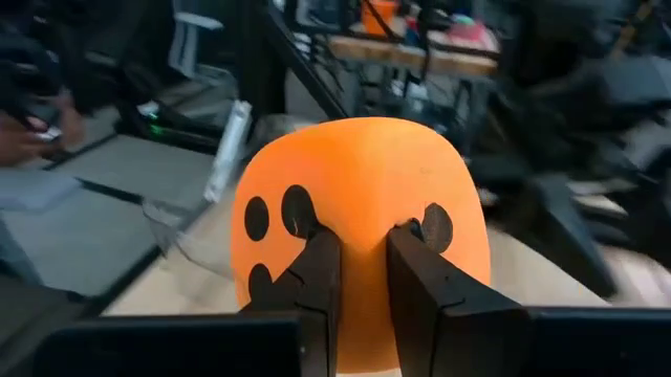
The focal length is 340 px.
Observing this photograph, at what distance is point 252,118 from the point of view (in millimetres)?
512

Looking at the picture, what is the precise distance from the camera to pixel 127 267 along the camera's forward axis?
0.380m

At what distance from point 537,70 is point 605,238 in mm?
332

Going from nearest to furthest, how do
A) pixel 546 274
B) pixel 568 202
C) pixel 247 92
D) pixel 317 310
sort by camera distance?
pixel 317 310 < pixel 568 202 < pixel 546 274 < pixel 247 92

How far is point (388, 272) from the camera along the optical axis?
0.299 ft

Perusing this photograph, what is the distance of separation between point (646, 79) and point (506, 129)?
9.5 centimetres

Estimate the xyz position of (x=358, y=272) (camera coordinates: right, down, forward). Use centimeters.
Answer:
(0.6, 2.3, 8.9)

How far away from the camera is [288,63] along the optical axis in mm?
460

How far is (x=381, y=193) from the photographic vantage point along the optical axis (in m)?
0.093

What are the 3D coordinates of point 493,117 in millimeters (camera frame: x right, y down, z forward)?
(144, -61, 307)

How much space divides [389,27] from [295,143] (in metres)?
1.599

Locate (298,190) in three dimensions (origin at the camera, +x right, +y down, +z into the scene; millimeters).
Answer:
(-11, 1, 109)

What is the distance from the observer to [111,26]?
0.520 meters

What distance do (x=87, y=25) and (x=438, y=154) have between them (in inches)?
23.75

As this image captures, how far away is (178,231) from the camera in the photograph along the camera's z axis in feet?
1.376

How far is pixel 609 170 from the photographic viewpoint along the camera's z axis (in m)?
0.234

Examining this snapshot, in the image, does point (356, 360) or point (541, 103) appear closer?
point (356, 360)

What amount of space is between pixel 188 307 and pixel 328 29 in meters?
1.469

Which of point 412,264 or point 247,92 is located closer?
point 412,264

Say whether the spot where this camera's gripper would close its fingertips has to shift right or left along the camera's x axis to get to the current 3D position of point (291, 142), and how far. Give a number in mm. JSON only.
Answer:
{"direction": "left", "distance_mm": 24}

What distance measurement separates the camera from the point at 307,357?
44 mm

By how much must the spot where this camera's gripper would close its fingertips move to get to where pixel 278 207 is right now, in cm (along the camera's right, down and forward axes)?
(-3.0, -1.1, 0.8)

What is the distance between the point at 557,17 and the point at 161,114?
613 mm

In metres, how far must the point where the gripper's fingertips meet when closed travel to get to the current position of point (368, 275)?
0.021

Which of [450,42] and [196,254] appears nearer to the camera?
[196,254]

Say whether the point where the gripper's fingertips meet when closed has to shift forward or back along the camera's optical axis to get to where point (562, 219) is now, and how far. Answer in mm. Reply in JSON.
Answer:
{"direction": "forward", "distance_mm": 101}

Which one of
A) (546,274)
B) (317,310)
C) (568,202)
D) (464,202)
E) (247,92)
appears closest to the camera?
(317,310)
